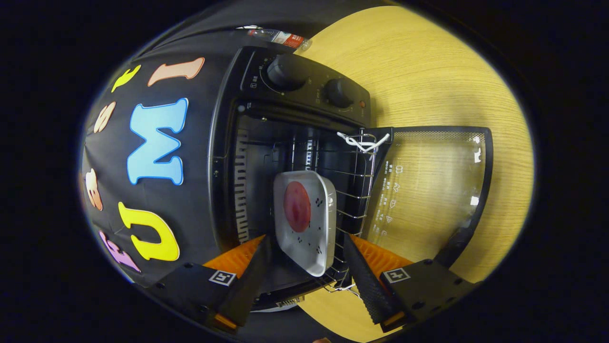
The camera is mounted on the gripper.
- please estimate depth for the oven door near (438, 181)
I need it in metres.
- 0.124 metres.
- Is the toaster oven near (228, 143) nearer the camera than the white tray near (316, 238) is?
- Yep.
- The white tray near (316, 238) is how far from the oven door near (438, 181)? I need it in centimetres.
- 15.4 centimetres.
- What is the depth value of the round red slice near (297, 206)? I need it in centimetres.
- 19.5 centimetres.
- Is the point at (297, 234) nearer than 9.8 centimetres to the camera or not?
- Nope.
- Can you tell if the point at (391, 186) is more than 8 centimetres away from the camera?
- Yep.
